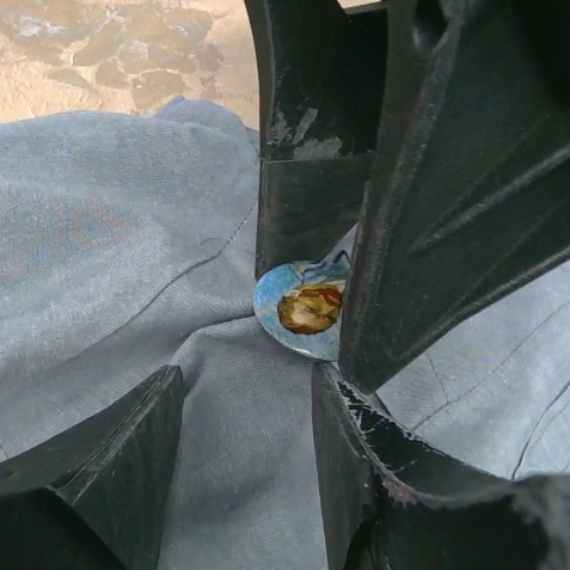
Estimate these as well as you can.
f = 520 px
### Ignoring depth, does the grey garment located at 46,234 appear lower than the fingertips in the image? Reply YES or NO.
NO.

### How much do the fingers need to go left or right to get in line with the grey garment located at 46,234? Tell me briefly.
For the grey garment located at 46,234: 6.5 cm to the left.

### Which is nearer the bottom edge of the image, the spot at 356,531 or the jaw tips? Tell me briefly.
The spot at 356,531 is closer to the bottom edge than the jaw tips.

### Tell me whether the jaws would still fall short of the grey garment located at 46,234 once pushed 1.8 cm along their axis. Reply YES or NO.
YES

